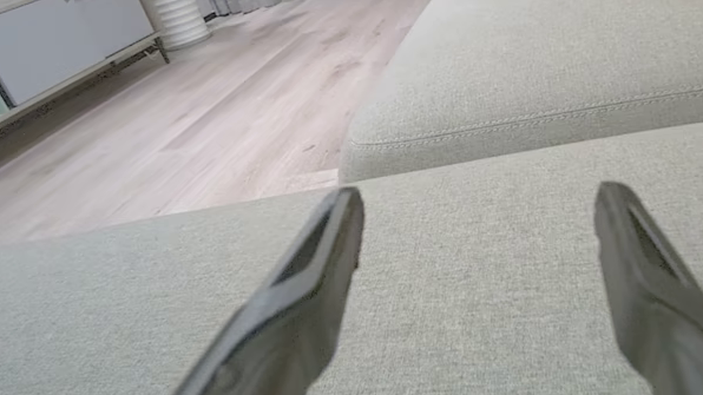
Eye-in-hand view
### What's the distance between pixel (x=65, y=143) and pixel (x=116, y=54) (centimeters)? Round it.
about 66 cm

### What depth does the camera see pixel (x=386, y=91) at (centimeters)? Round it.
about 67 cm

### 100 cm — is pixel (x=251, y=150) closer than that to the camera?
no

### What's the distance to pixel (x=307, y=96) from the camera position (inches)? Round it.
about 77 in

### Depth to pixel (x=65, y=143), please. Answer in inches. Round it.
about 93 in

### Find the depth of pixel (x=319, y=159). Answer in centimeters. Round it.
about 148 cm

